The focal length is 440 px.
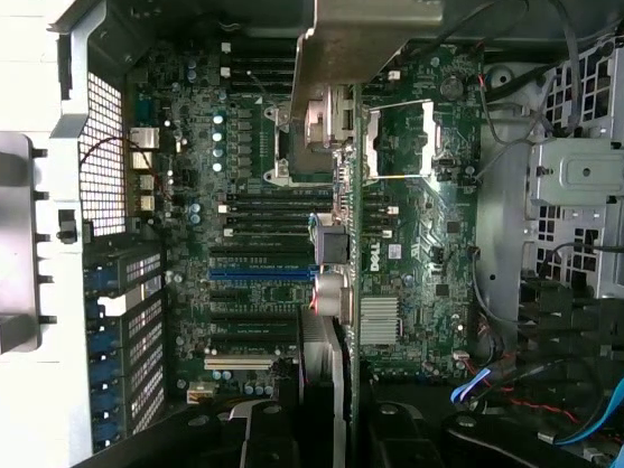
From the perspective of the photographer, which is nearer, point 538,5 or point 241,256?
point 538,5

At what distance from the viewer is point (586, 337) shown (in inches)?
13.47

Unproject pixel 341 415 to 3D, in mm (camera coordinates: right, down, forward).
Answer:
(8, 49, 117)

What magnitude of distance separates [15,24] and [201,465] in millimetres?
458

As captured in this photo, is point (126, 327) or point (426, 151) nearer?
point (126, 327)

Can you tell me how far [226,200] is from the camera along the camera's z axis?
39.0cm

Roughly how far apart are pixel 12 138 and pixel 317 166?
0.283 meters

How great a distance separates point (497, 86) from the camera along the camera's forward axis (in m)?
0.417

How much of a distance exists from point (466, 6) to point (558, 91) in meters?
0.131

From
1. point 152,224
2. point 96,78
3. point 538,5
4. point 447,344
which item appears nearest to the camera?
point 96,78

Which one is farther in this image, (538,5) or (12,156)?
(12,156)

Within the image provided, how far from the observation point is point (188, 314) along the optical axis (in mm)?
402

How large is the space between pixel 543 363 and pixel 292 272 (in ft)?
0.711

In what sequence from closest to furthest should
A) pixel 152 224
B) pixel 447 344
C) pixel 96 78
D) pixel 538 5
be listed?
pixel 96 78 < pixel 538 5 < pixel 152 224 < pixel 447 344

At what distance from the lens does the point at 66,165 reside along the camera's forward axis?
243mm

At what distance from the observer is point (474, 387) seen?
32.9cm

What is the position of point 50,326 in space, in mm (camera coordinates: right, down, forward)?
(-255, 90, 415)

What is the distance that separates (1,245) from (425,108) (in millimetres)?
402

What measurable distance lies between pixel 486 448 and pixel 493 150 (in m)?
0.364

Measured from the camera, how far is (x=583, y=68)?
14.43 inches

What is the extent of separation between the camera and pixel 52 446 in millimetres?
423

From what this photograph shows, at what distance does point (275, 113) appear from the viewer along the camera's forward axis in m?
0.393

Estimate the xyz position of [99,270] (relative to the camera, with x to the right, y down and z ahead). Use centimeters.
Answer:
(-13.8, 2.4, 27.9)
